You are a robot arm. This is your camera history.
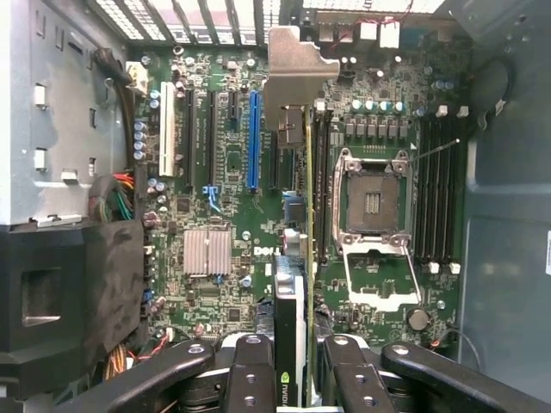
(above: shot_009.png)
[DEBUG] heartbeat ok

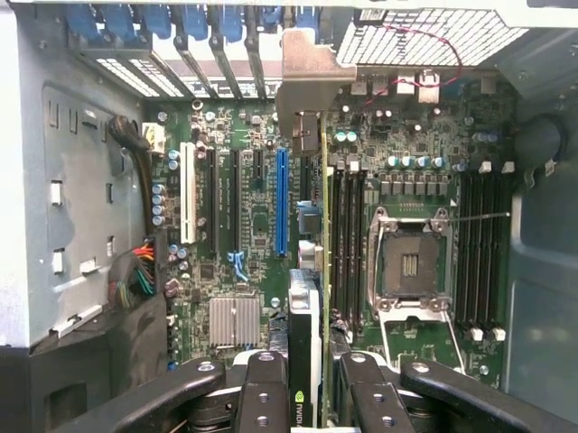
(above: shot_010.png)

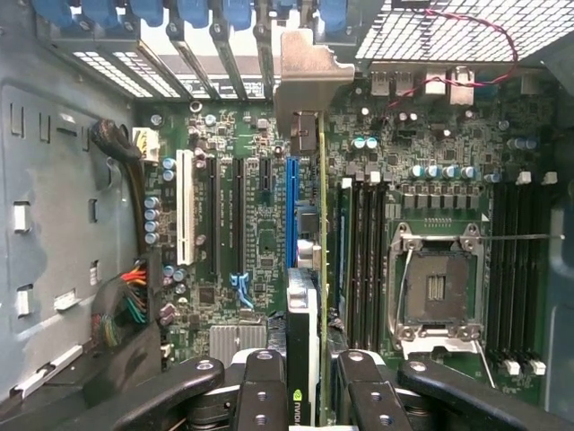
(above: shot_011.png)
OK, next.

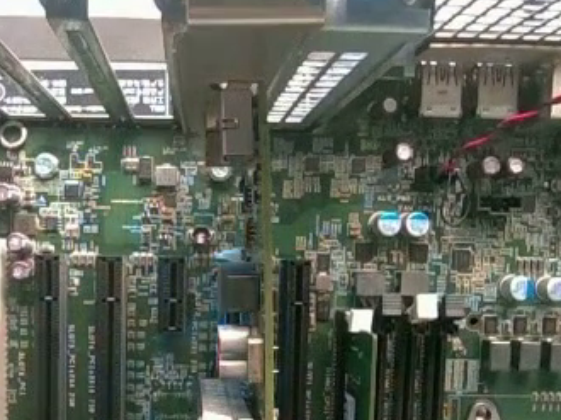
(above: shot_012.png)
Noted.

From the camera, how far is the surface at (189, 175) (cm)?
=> 22.6
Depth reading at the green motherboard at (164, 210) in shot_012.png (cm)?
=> 22.5
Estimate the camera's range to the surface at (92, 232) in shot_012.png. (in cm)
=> 22.1
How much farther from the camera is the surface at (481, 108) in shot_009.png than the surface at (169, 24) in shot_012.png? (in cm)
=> 18.2
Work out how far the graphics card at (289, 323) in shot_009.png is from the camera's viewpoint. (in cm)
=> 12.1
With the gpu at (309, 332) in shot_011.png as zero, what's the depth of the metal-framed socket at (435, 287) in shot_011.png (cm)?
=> 16.0
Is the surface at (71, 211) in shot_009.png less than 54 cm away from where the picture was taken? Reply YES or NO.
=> YES
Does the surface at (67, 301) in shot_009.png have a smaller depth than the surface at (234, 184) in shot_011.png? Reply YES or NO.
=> YES
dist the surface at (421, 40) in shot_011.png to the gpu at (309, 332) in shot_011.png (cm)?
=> 18.1
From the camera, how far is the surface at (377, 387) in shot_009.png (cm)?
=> 7.9
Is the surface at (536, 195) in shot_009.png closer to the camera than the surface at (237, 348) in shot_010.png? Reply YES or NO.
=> YES
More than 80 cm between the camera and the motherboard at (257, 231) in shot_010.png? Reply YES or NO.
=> NO
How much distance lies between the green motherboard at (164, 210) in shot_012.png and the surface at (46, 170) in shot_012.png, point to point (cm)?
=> 4.1
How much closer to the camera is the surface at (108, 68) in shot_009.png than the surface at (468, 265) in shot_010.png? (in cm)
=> 6.1
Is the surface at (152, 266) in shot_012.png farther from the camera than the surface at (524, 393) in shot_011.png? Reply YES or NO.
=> NO
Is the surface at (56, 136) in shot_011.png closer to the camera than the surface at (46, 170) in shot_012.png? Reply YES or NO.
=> YES
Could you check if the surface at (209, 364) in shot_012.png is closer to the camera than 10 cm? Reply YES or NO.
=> NO
